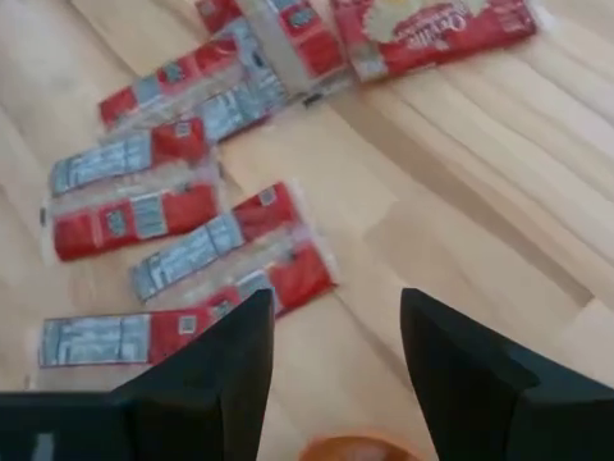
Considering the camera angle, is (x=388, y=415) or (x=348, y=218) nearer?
(x=388, y=415)

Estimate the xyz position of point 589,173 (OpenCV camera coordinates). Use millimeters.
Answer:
(223, -45, 326)

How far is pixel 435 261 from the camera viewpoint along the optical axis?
12.92 inches

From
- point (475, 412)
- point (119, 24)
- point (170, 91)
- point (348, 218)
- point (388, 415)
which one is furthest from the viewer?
point (119, 24)

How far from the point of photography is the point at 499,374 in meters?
0.063

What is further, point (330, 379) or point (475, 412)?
point (330, 379)

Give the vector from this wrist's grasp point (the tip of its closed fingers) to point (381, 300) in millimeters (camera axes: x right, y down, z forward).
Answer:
(50, 36, 218)

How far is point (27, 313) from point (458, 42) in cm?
46.3

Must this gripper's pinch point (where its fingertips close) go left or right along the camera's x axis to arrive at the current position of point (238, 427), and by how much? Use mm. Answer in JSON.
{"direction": "left", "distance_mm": 21}

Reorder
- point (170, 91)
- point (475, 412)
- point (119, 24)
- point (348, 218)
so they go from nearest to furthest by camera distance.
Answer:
point (475, 412), point (348, 218), point (170, 91), point (119, 24)

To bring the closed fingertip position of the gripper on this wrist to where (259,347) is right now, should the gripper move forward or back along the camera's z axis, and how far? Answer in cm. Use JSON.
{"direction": "back", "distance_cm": 2.8}

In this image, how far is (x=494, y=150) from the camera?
34.3 centimetres

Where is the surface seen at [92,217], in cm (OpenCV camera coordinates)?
(-19.7, -1.2, 37.7)

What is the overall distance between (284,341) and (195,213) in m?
0.136

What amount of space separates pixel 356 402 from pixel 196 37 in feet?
1.259

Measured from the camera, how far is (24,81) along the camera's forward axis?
460 millimetres

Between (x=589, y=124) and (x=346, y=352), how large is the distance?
0.269m

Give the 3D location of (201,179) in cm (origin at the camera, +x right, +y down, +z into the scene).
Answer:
(-9.4, -4.5, 36.8)

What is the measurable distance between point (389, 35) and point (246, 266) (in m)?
0.244

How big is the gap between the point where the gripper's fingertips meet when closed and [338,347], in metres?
0.227

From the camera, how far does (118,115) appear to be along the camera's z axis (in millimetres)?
410

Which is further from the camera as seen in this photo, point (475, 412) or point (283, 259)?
point (283, 259)

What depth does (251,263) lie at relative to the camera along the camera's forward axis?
13.43 inches

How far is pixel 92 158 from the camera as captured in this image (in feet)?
1.295

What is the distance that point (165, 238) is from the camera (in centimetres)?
37.5

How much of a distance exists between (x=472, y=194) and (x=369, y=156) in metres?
0.091

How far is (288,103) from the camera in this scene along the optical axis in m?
0.385
